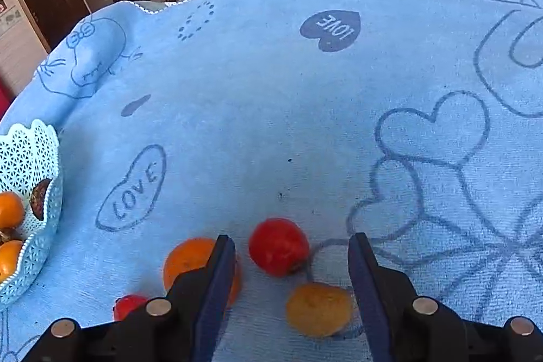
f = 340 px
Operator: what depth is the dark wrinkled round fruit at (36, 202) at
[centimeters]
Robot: Estimated at 22.6 centimeters.
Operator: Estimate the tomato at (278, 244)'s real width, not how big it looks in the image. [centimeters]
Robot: Looks like 2.8 centimeters.
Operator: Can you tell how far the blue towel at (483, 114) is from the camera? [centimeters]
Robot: It's about 19.0 centimeters away.
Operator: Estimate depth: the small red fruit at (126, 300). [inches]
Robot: Close to 6.1 inches.
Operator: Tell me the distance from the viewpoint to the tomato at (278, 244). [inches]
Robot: Somewhere near 6.1 inches.
